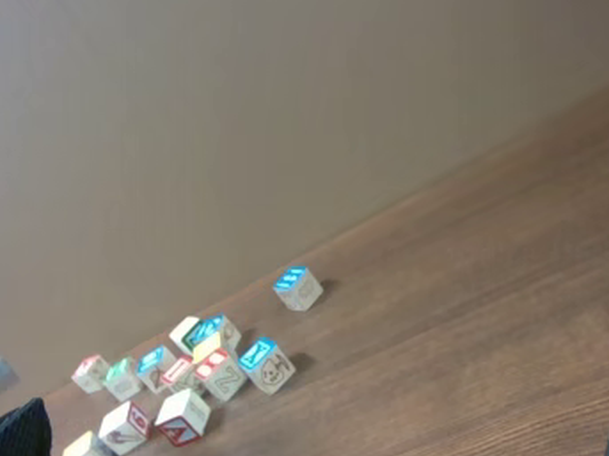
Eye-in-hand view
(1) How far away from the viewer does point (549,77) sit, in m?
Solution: Roughly 0.563 m.
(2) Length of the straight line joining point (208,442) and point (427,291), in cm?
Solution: Around 21.3 cm, point to point.
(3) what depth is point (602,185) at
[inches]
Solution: Its depth is about 17.1 in.
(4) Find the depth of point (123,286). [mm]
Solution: 703 mm, roughly.
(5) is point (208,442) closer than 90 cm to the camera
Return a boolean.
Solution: True
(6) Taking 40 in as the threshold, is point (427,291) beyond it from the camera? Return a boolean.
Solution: False
